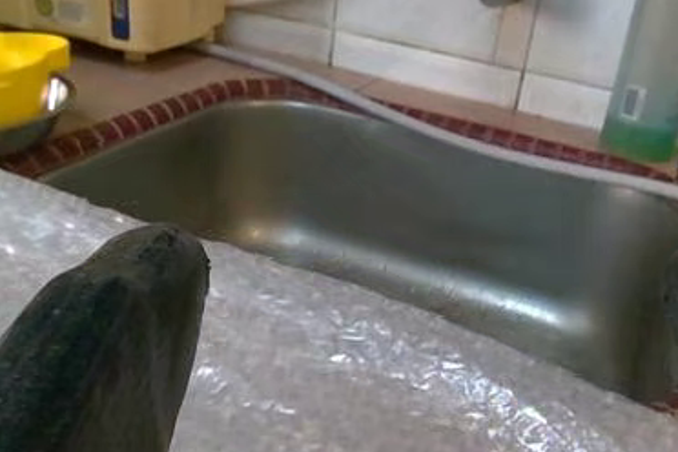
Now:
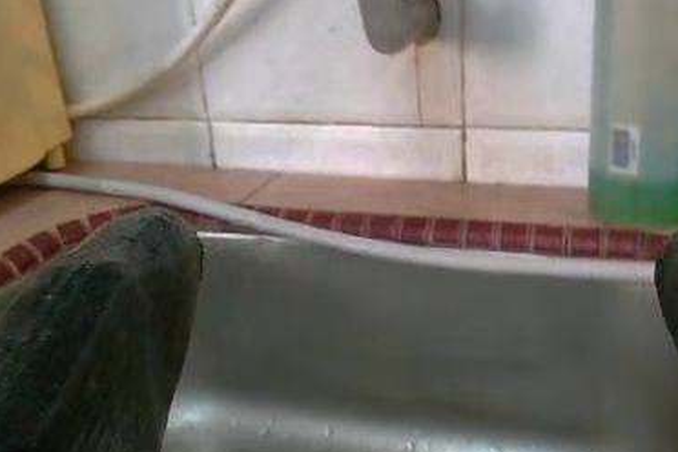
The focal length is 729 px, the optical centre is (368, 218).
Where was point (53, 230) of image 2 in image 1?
[223, 83]
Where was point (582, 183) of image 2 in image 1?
[598, 125]
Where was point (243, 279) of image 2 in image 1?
[348, 145]
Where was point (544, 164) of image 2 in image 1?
[573, 109]
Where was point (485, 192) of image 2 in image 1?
[528, 119]
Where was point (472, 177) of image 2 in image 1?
[521, 107]
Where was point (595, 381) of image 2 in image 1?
[579, 254]
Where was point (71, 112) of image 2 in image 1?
[229, 2]
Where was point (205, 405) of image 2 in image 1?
[296, 233]
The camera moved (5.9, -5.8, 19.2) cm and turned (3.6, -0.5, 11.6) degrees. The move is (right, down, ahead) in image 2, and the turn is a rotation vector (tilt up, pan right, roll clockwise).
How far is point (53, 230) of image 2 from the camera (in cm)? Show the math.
In image 1: (223, 83)
Lens distortion: small
Without the rotation = (223, 83) rotated by (-3.6, 0.5, -11.6) degrees = (211, 161)
Shift in x = 211 − 53 = 158 px
Pixels from centre = 211 − 368 = -157 px
Depth = (focal length × move right − pixels from centre × move ahead) / shift = (729 × 5.9 − (-157) × 19.2) / 158 = (4301.1 − (-3014.4)) / 158 = 7315.5 / 158 = 46.3 cm
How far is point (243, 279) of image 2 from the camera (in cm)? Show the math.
In image 1: (348, 145)
Lens distortion: small
Without the rotation = (348, 145) rotated by (-3.6, 0.5, -11.6) degrees = (345, 196)
Shift in x = 345 − 243 = 102 px
Pixels from centre = 345 − 368 = -23 px
Depth = (focal length × move right − pixels from centre × move ahead) / shift = (729 × 5.9 − (-23) × 19.2) / 102 = (4301.1 − (-441.6)) / 102 = 4742.7 / 102 = 46.5 cm
